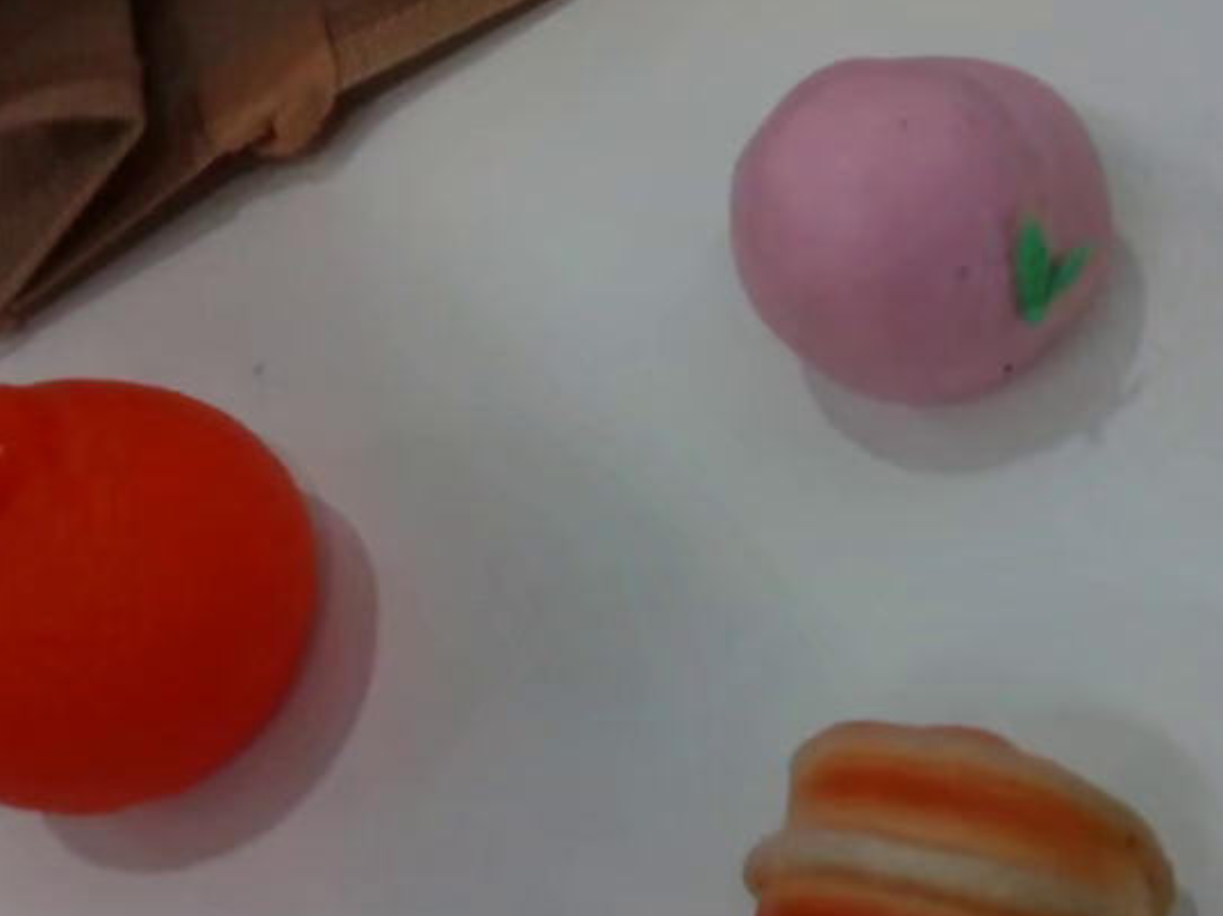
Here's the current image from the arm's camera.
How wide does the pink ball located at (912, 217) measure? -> 6.1 centimetres.
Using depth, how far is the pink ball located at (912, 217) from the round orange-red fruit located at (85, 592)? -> 14.6 centimetres.
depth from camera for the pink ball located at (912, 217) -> 20.5 centimetres.
